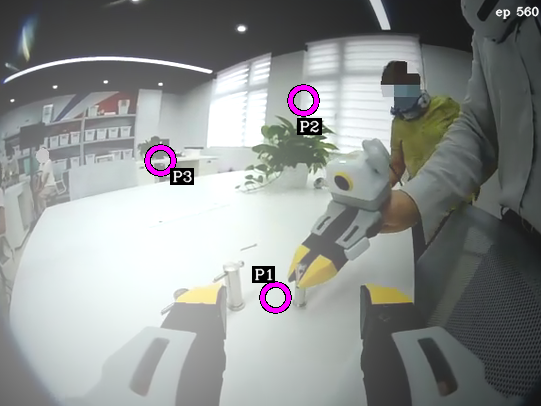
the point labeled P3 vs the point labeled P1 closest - The point labeled P1.
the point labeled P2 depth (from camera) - 8.4 feet.
